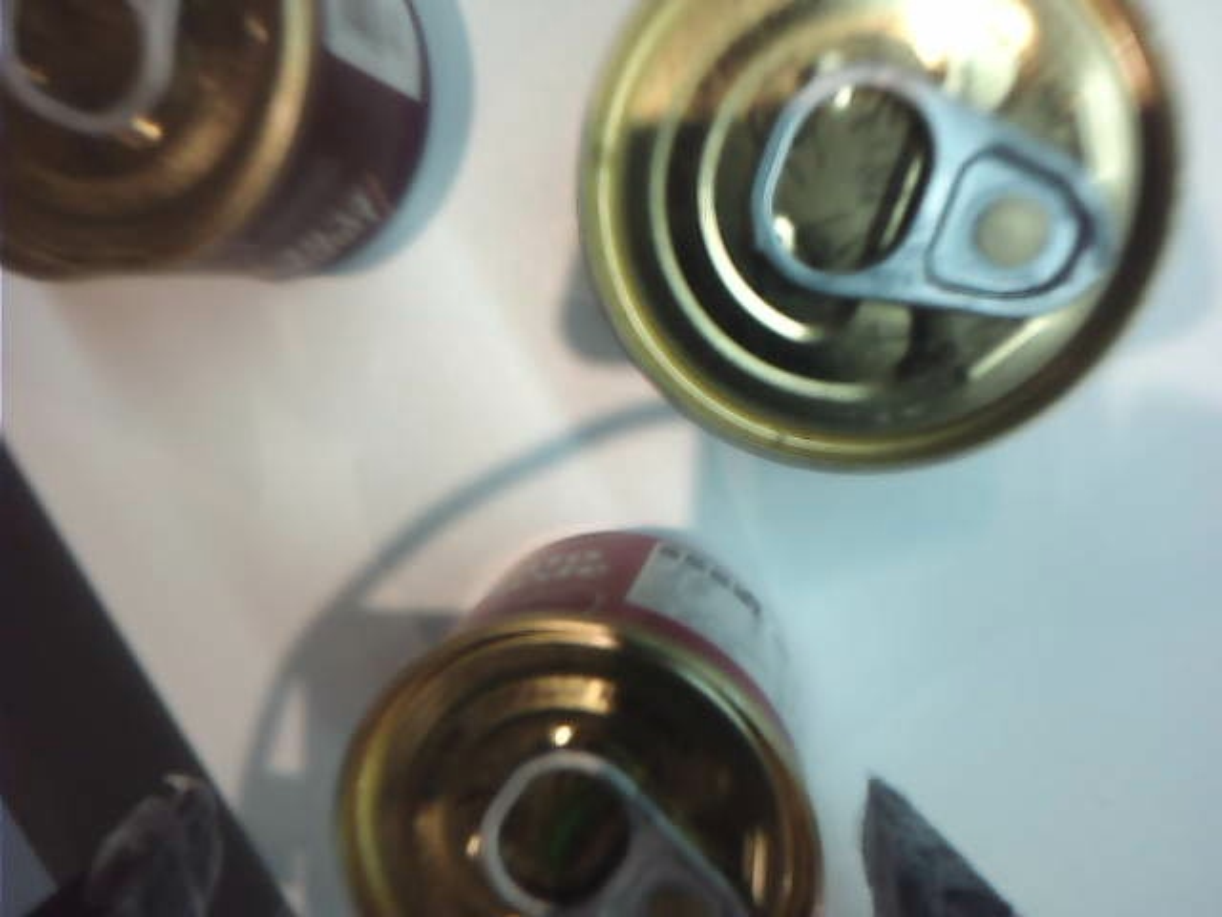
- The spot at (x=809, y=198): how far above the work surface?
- About 1.4 inches.
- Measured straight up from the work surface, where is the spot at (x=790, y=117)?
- About 1.4 inches.
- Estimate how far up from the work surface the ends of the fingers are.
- About 1.5 inches.
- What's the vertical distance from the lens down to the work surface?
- About 4.9 inches.
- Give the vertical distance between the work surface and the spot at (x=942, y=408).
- About 1.4 inches.
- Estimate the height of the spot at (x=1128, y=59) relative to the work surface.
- About 1.3 inches.
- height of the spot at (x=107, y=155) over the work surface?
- About 1.5 inches.
